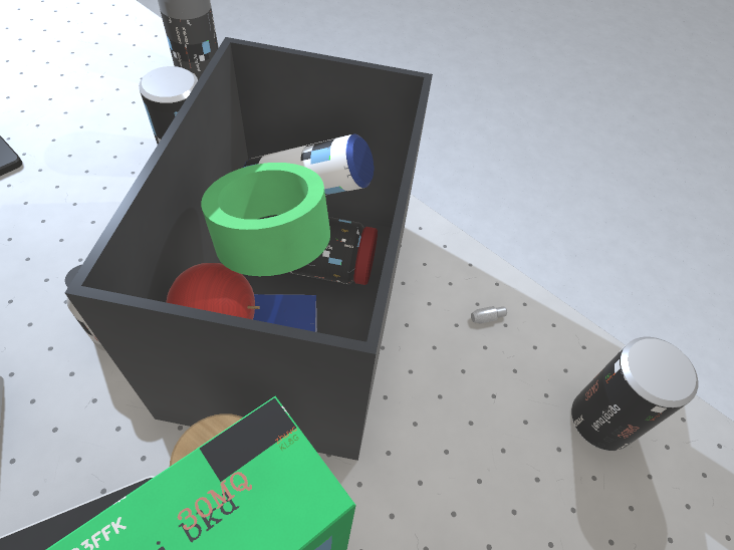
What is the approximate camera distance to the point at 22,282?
60.3 centimetres

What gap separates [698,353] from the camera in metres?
1.635

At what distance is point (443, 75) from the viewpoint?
2.384 meters

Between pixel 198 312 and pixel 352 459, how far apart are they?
0.245 metres

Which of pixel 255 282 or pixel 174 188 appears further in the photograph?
pixel 255 282

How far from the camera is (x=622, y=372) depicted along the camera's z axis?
0.453 metres

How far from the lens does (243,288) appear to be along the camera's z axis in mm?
458

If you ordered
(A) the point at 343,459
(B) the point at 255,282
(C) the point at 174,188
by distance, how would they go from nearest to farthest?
(C) the point at 174,188, (A) the point at 343,459, (B) the point at 255,282

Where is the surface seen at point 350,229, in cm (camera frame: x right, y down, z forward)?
(-1.7, -4.9, 58.2)

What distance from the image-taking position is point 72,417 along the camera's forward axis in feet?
1.706

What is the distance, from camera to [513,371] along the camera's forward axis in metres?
0.576

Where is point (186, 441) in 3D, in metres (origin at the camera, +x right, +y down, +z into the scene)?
(-0.124, 0.114, 0.371)

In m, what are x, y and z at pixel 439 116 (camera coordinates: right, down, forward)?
(0.297, -0.649, 2.216)

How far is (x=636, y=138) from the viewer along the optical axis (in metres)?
2.224

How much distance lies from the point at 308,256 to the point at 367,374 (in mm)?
135

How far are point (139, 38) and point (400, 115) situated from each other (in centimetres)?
56.8

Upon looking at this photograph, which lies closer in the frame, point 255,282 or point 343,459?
point 343,459

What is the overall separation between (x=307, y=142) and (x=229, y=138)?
84mm

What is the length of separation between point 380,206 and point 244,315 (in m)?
0.259

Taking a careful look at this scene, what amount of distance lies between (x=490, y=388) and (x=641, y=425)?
14.7 cm

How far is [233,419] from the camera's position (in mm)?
381

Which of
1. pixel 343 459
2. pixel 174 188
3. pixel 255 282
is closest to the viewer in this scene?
pixel 174 188
